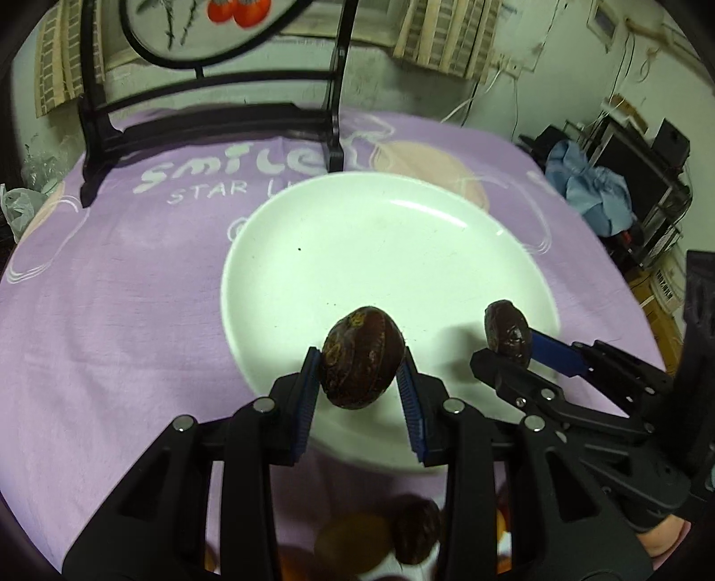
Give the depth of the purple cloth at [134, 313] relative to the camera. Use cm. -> 15.4 centimeters
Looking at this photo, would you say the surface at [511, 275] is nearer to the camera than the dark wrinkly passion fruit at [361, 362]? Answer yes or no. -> No
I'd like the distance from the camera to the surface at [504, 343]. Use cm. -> 12.7 centimeters
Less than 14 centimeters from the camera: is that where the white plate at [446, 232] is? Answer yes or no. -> No
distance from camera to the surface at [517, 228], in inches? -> 11.7 inches
